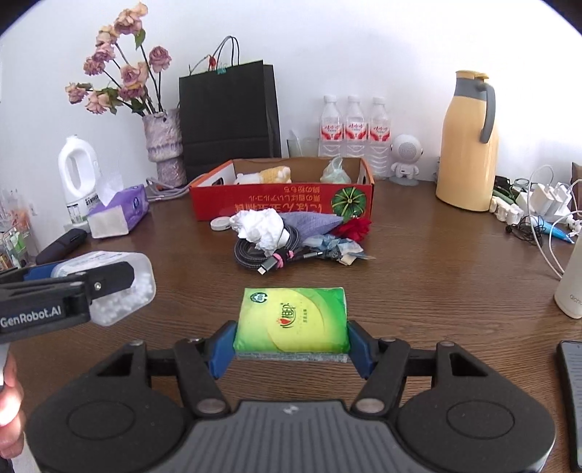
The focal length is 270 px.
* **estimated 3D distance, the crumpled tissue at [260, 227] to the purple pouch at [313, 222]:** 2.9 in.
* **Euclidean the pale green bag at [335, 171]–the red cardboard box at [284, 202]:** 7.1 in.
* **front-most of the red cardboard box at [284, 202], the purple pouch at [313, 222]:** The purple pouch.
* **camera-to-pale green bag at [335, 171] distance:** 21.8 in.
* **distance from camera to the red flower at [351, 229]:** 14.2 in.
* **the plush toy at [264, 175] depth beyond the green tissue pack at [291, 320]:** 16.3 in.
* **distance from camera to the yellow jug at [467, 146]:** 16.8 in.
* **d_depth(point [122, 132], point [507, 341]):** 20.8 in.
